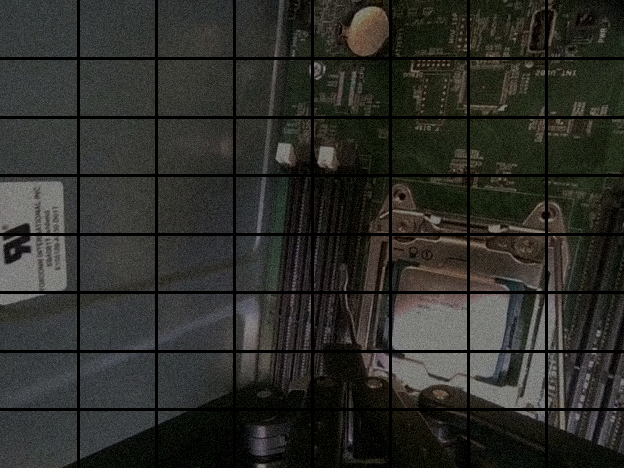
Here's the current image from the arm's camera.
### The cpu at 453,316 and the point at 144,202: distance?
about 12.3 centimeters

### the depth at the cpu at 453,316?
about 15.4 centimeters

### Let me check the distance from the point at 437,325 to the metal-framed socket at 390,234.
about 4.2 centimeters

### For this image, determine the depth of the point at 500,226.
about 14.6 centimeters

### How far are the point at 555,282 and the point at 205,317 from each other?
about 13.8 centimeters

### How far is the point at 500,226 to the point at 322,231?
about 7.5 centimeters

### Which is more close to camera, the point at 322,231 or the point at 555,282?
the point at 555,282

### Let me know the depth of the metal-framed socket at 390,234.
about 16.5 centimeters

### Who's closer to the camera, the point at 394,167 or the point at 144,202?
the point at 144,202

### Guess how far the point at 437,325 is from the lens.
about 15.7 centimeters

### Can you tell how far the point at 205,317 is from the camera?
about 16.7 centimeters

